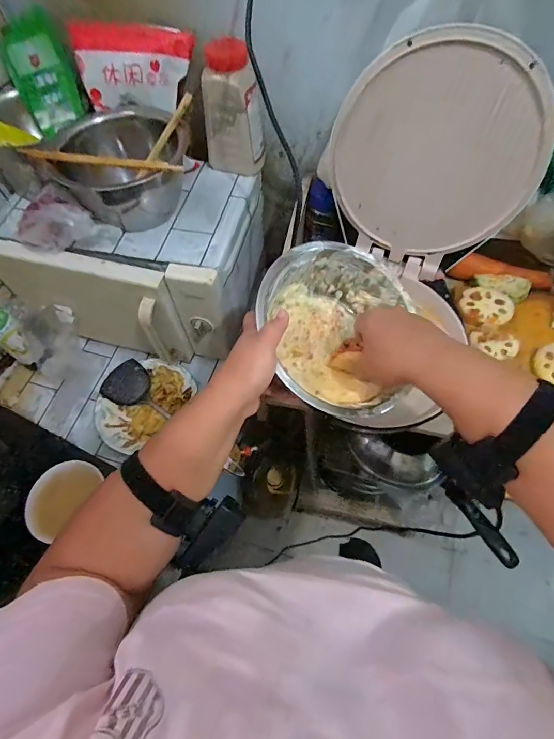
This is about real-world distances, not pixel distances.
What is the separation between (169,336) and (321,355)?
0.343 metres

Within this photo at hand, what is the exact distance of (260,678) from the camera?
0.252 metres

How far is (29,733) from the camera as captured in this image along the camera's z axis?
18.9cm

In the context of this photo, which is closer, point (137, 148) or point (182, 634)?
point (182, 634)

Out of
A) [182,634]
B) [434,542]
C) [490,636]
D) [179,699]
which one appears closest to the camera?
[179,699]

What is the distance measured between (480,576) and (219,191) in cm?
126.8

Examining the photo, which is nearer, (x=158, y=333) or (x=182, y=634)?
(x=182, y=634)

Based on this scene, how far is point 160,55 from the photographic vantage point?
23.89 inches

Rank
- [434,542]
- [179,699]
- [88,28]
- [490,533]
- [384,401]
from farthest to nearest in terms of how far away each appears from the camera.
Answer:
[434,542] > [490,533] > [88,28] > [384,401] > [179,699]

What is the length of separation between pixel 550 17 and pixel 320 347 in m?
0.457

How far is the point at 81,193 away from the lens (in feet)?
2.049

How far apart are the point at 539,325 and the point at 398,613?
1.711 feet

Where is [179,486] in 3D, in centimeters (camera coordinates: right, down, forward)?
(-9.0, 10.7, 35.8)

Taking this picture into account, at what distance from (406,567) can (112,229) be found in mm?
1339

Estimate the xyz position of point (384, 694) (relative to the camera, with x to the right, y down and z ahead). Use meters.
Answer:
(0.068, 0.205, 0.246)

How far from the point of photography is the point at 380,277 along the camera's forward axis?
0.492m

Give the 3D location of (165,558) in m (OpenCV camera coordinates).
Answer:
(-0.108, 0.183, 0.377)

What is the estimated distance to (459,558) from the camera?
1235 mm

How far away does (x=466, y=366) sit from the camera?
33.4cm

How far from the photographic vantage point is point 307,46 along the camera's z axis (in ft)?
1.930

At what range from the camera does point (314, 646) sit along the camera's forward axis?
0.954ft

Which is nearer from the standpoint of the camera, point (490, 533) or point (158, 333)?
point (158, 333)

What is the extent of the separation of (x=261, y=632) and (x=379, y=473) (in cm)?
64.7
